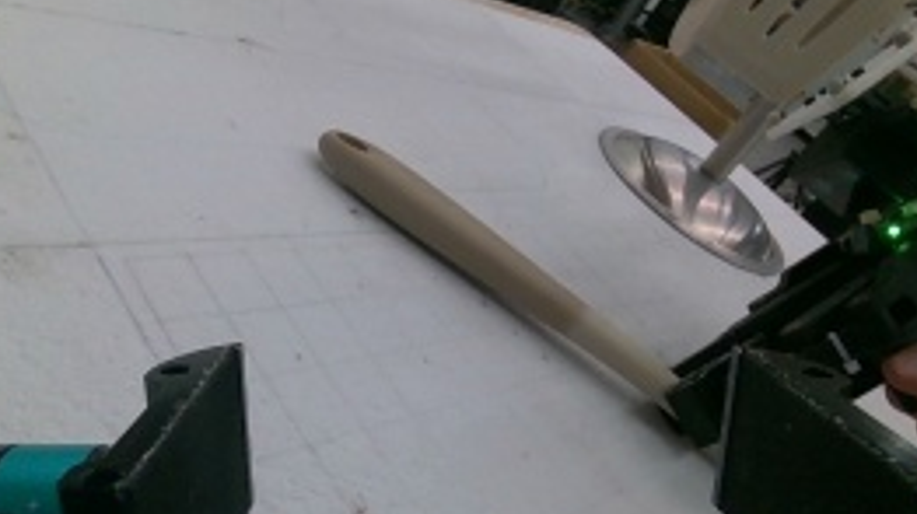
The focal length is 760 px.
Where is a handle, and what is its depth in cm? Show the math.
Pixel: (425, 215)
Opposite edges: (320, 137), (666, 388)
Size in the image = √((666 − 320)² + (388 − 137)²) = 427 px
Real size ≈ 16.1 cm
Depth = focal length × real size / size in the image = 760 × 16.1 / 427 = 28.7 cm
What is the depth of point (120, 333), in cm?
18.7
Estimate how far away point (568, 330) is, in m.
0.284
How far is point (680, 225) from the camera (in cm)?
45.4
